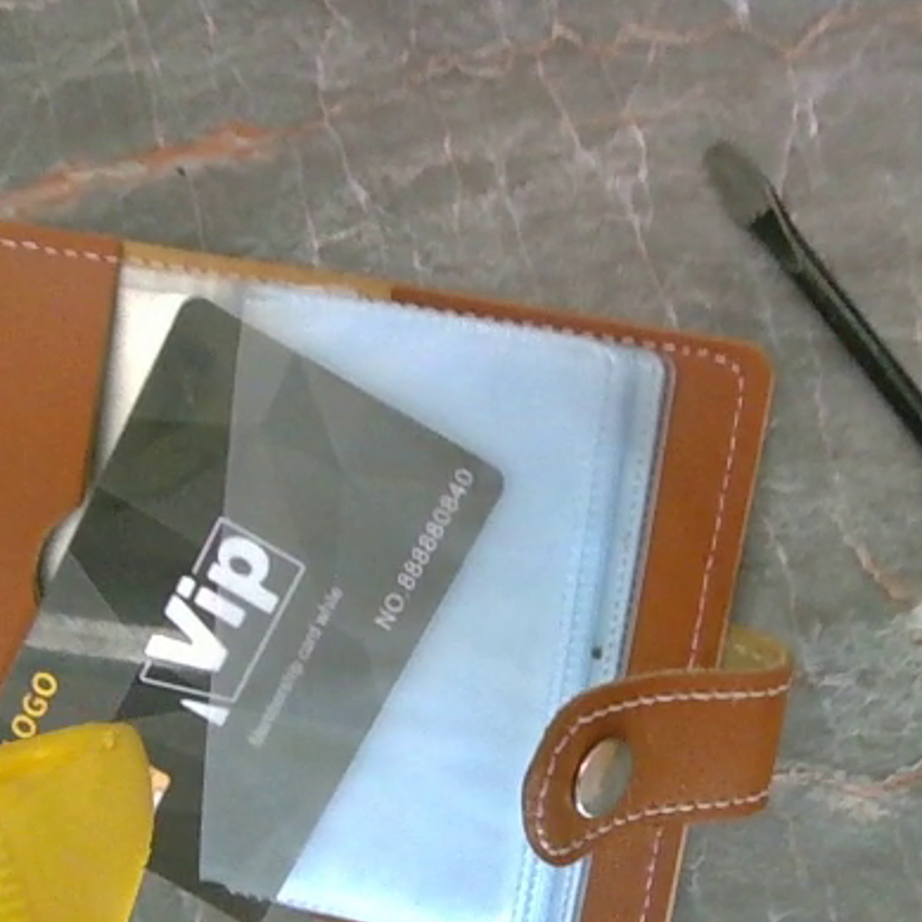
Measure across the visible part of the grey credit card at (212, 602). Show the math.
Real span ≈ 5.4 cm
Edges: (77, 527), (385, 700)
Apparent span = √((385 − 77)² + (700 − 527)²) = 353 px
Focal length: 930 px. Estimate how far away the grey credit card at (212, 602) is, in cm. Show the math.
Distance = focal length × real span ÷ apparent span = 930 × 5.4 ÷ 353 = 14.2 cm
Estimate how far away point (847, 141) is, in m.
0.129
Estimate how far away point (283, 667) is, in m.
0.141
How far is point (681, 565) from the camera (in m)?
0.131
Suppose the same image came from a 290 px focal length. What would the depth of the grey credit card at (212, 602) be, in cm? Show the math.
Distance = focal length × real span ÷ apparent span = 290 × 5.4 ÷ 353 = 4.4 cm
